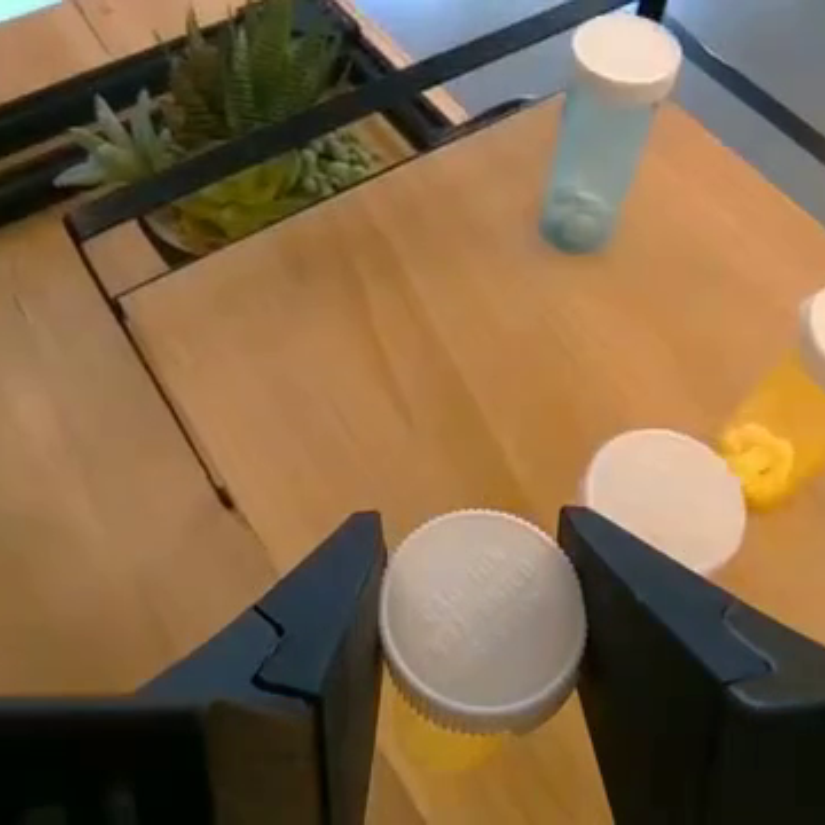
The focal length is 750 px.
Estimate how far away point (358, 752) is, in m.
0.080
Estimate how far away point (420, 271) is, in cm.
22.2
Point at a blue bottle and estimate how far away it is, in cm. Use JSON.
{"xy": [629, 53], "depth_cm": 17.4}
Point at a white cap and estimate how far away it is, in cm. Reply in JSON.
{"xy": [480, 585], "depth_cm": 9.1}
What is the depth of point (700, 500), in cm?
12.0
